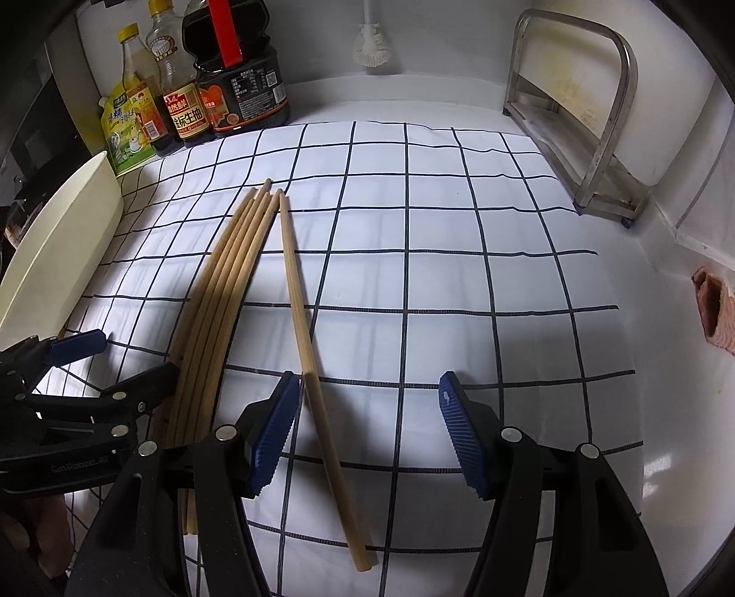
the depth at point 327,308?
About 14.9 cm
how far away is point 168,424 from the camera in this shot
About 11.6 cm
How much distance separates the camera from point 585,168?
About 18.1 cm
What depth does the camera see point 378,217 at?
About 17.7 cm
Is the separation between point 576,330 and the camera under 9 cm?
No
So how far away from us is point 192,119 in this picture?
About 24.6 cm
Tell me how far it is between point 327,308 and point 585,168.
About 26.4 cm
